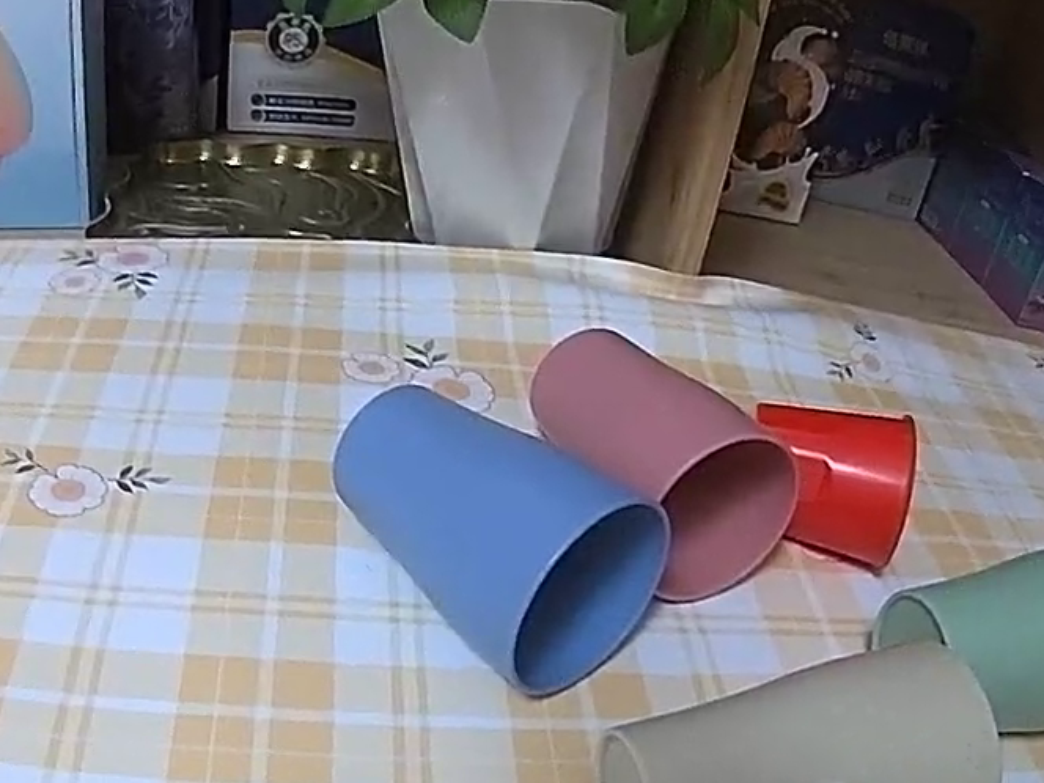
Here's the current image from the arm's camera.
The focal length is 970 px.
1. In the image, is the pink cup located at (659, 433) down or up with respect to the blue cup located at (536, 560)?
(A) down (B) up
B
2. Taking the red cup located at (851, 461) as the reference point, is the blue cup located at (536, 560) to the right or to the left in the picture?
(A) left (B) right
A
3. Going by the photo, to move the pink cup located at (659, 433) to where the red cup located at (851, 461) is, would you go right or left?
(A) left (B) right
B
4. Is the blue cup located at (536, 560) too wide for fingers limited to a 0.1 metres opening?
(A) No (B) Yes
A
